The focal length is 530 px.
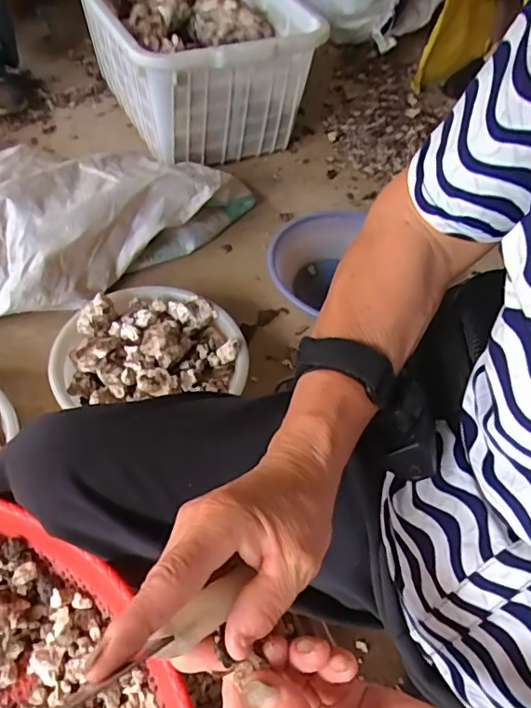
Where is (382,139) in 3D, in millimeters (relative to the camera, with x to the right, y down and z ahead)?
(289, -534, 1389)

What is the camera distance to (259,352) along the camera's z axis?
97.7cm

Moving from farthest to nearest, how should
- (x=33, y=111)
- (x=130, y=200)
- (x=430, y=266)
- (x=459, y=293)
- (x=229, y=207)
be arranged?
(x=33, y=111)
(x=229, y=207)
(x=130, y=200)
(x=459, y=293)
(x=430, y=266)

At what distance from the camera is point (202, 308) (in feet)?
2.988

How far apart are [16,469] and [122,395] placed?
1.430 feet

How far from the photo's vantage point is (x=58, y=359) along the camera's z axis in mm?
837

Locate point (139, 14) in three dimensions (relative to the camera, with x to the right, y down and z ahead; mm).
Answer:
(-256, -678, 1099)

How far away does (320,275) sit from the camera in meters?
1.113

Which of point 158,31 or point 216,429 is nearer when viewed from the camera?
point 216,429

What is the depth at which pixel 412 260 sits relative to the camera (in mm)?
340

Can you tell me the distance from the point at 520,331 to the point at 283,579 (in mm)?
153

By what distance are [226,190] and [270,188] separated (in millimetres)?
247

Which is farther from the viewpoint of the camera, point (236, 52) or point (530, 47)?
point (236, 52)

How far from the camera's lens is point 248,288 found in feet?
3.498

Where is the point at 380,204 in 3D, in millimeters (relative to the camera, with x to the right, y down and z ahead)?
(75, -98, 362)

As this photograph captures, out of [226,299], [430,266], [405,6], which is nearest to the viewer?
[430,266]

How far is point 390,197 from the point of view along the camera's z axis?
0.359 m

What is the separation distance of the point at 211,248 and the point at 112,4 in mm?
609

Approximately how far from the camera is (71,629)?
39.4 centimetres

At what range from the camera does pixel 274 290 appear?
1065mm

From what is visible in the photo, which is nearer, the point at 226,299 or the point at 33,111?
the point at 226,299

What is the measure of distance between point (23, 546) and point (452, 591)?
0.332 meters

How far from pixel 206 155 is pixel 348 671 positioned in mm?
1187
